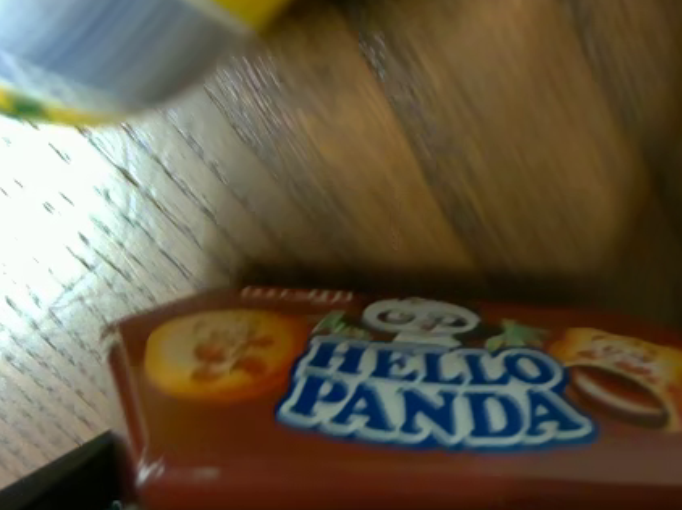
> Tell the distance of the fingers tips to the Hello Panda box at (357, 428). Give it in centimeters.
Close to 4.2 centimeters.
